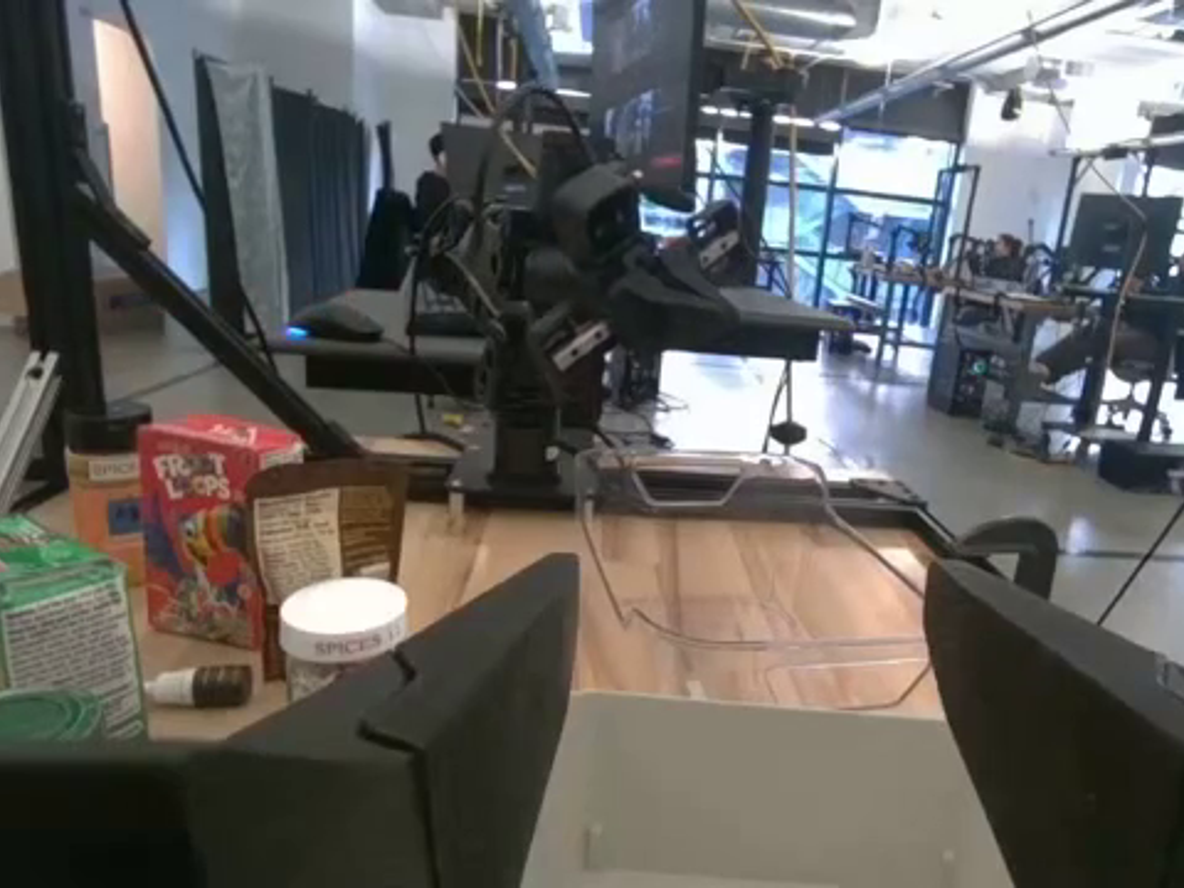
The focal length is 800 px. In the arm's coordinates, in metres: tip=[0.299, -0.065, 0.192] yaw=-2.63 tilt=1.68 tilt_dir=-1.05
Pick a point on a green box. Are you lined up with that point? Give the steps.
Green box: pixel (18, 593)
Going straight down, the gripper lands: below the image
Error right in the image ≈ -0.223 m
Error up in the image ≈ 0.138 m
Image right, in the arm's axes = (cos(yaw), sin(yaw)) = (cos(-2.63), sin(-2.63)) = (-0.872, -0.490)
Image up, in the arm's axes = (-sin(yaw), cos(yaw)) = (0.490, -0.872)
Move = error right * image right + error up * image up = -0.223 * (-0.872, -0.490) + 0.138 * (0.490, -0.872) = (0.262, -0.011) m
Target = tip + move = (0.299, -0.065) + (0.262, -0.011) = (0.561, -0.076) m
Length of the move = sqrt(0.262^2 + (-0.011)^2) = 0.262 m
Lined up (within 0.02 m)? 0.262 >= 0.02, so no
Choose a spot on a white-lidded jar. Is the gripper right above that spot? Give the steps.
White-lidded jar: pixel (341, 617)
Going straight down, the gripper lands: below the image
Error right in the image ≈ -0.128 m
Error up in the image ≈ 0.164 m
Image right, in the arm's axes = (cos(yaw), sin(yaw)) = (cos(-2.63), sin(-2.63)) = (-0.872, -0.490)
Image up, in the arm's axes = (-sin(yaw), cos(yaw)) = (0.490, -0.872)
Move = error right * image right + error up * image up = -0.128 * (-0.872, -0.490) + 0.164 * (0.490, -0.872) = (0.192, -0.080) m
Target = tip + move = (0.299, -0.065) + (0.192, -0.080) = (0.491, -0.145) m
Length of the move = sqrt(0.192^2 + (-0.080)^2) = 0.208 m
Lined up (within 0.02 m)? 0.208 >= 0.02, so no
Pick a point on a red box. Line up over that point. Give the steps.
Red box: pixel (203, 452)
Going straight down, the gripper lands: below the image
Error right in the image ≈ -0.266 m
Error up in the image ≈ 0.312 m
Image right, in the arm's axes = (cos(yaw), sin(yaw)) = (cos(-2.63), sin(-2.63)) = (-0.872, -0.490)
Image up, in the arm's axes = (-sin(yaw), cos(yaw)) = (0.490, -0.872)
Move = error right * image right + error up * image up = -0.266 * (-0.872, -0.490) + 0.312 * (0.490, -0.872) = (0.385, -0.142) m
Target = tip + move = (0.299, -0.065) + (0.385, -0.142) = (0.684, -0.207) m
Length of the move = sqrt(0.385^2 + (-0.142)^2) = 0.410 m
Already lined up (within 0.02 m)? 0.410 >= 0.02, so no
